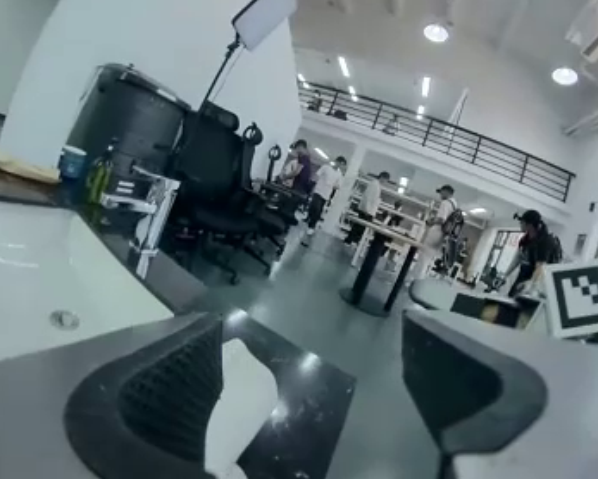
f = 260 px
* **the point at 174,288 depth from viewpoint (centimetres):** 48.4
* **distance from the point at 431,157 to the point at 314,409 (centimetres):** 576.1
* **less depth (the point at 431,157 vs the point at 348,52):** point at 431,157
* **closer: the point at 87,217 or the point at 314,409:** point at 314,409
